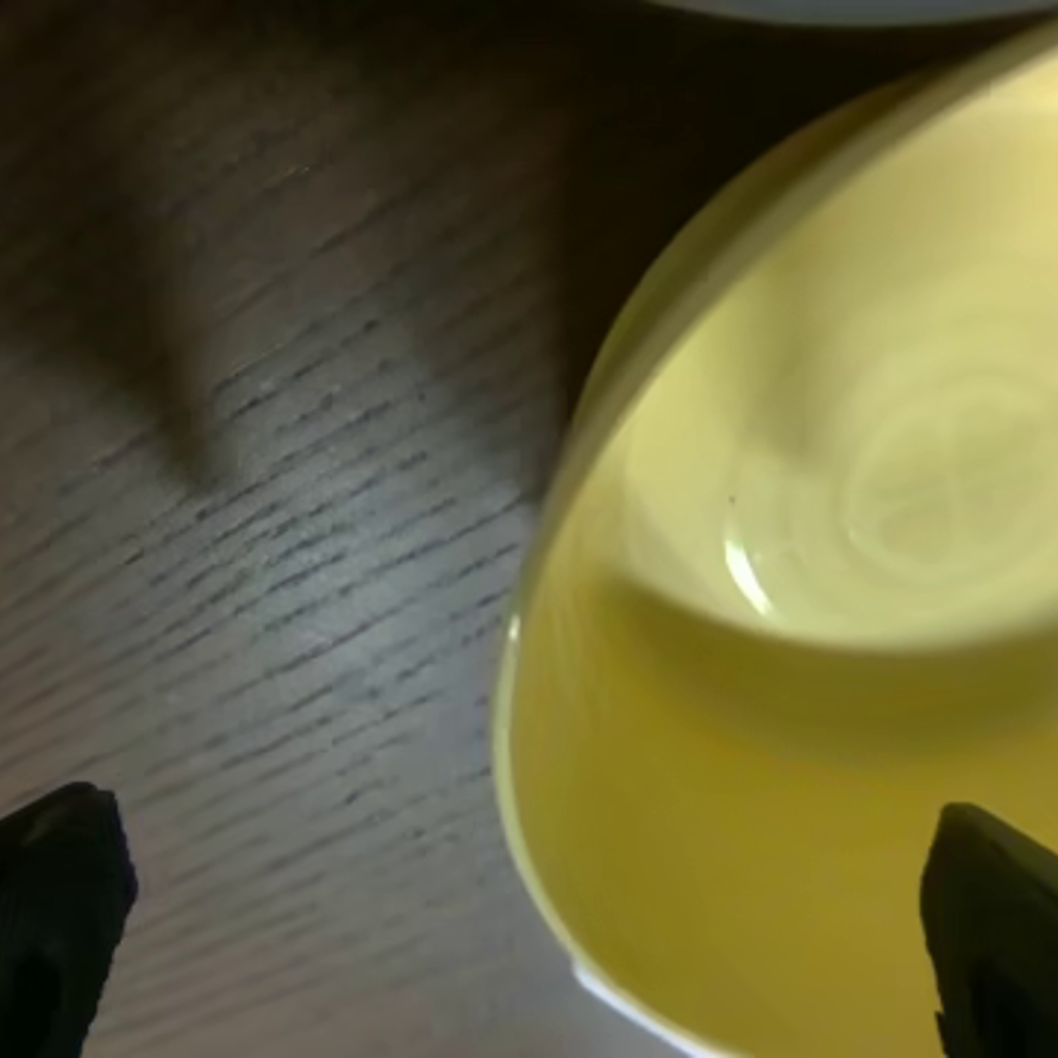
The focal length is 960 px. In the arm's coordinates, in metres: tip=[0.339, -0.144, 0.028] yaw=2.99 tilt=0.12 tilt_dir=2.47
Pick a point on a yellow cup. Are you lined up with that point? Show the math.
Yellow cup: pixel (1000, 533)
Going straight down, the gripper lands at: (509, 875)
Gap right in the image ≈ 0.068 m
Gap up in the image ≈ 0.016 m
Image right, in the arm's axes = (cos(yaw), sin(yaw)) = (cos(2.99), sin(2.99)) = (-0.989, 0.151)
Image up, in the arm's axes = (-sin(yaw), cos(yaw)) = (-0.151, -0.989)
Move = gap right * image right + gap up * image up = 0.068 * (-0.989, 0.151) + 0.016 * (-0.151, -0.989) = (-0.070, -0.006) m
Target = tip + move = (0.339, -0.144) + (-0.070, -0.006) = (0.269, -0.150) m
Distance to move = sqrt((-0.070)^2 + (-0.006)^2) = 0.070 m
Lined up (within 0.02 m)? 0.070 >= 0.02, so no
